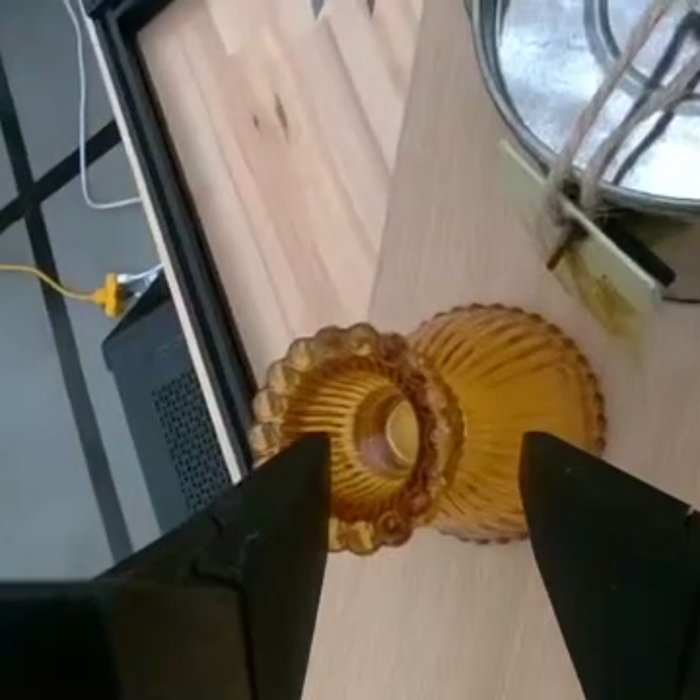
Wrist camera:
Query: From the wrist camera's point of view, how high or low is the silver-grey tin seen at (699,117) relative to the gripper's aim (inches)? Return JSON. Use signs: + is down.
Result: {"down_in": -2.2}
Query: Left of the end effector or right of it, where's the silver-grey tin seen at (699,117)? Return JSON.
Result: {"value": "right"}
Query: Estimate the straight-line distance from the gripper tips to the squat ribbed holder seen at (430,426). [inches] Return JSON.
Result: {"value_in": 0.3}
